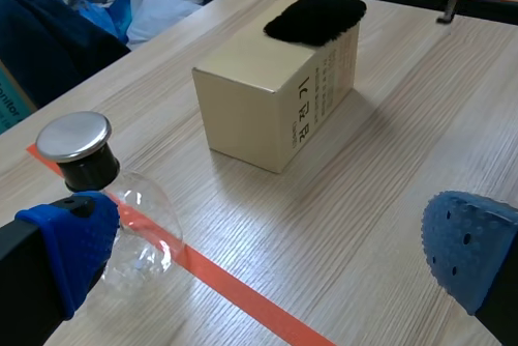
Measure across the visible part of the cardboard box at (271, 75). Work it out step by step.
Actual size ≈ 13.3 cm
Edges: (229, 39), (323, 120)
Size in pixels = √((323 − 229)² + (120 − 39)²) = 124 px
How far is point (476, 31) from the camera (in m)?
0.542
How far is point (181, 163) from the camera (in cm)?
45.3
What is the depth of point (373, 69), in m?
0.517
